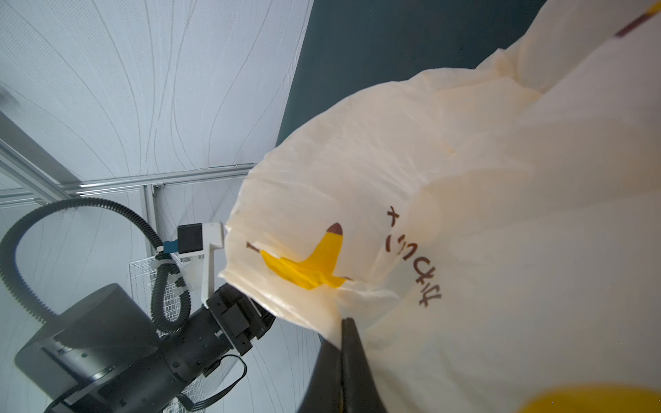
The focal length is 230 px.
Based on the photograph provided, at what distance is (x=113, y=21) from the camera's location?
375mm

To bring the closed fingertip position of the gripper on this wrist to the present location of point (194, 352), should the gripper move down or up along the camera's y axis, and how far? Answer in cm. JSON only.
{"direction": "down", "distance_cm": 9.9}

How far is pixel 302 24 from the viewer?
1.607 ft

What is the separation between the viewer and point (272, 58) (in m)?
0.53

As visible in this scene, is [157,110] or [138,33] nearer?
[138,33]

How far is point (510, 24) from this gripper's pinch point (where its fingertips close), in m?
0.25

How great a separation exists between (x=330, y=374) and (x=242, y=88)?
2.089ft

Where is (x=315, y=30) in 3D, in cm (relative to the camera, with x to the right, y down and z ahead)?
(-4.2, -30.7, 44.6)

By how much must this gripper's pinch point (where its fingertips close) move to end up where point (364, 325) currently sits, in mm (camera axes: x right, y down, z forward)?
(16, 11, 28)

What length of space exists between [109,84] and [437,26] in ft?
1.96

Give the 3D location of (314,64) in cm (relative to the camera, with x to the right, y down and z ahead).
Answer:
(-4.4, -25.9, 47.0)

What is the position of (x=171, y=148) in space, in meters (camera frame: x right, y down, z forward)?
(-0.482, -0.142, 0.673)

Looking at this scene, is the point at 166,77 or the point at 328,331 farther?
the point at 166,77

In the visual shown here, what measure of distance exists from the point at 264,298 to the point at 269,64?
56.8cm

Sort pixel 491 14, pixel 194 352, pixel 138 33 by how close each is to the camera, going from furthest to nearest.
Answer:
1. pixel 138 33
2. pixel 194 352
3. pixel 491 14

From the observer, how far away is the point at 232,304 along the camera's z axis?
25.0cm

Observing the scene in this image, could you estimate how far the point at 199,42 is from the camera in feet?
1.47

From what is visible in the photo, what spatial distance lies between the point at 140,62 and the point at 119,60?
30 mm

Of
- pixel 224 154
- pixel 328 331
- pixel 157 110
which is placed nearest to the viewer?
pixel 328 331

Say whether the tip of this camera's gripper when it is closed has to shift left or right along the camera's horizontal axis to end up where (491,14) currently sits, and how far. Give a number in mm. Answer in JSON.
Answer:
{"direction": "right", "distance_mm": 132}

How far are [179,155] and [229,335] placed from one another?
0.65 meters

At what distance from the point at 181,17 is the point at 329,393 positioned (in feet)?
1.82

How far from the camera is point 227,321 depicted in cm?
24.3

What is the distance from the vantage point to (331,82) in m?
0.43

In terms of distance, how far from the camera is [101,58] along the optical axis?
1.363ft

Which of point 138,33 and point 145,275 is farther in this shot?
point 145,275

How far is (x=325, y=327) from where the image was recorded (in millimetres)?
85
